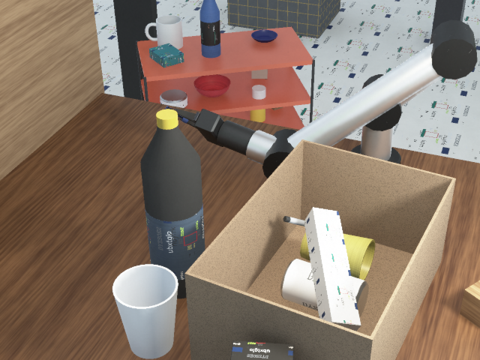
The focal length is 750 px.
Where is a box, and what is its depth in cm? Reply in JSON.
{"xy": [331, 269], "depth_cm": 110.8}
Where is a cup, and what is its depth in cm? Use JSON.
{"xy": [151, 321], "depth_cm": 104.0}
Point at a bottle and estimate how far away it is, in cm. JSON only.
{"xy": [172, 199], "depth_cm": 108.9}
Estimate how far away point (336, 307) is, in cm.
106.5
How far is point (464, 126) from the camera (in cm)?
332.0
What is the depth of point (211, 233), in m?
1.335
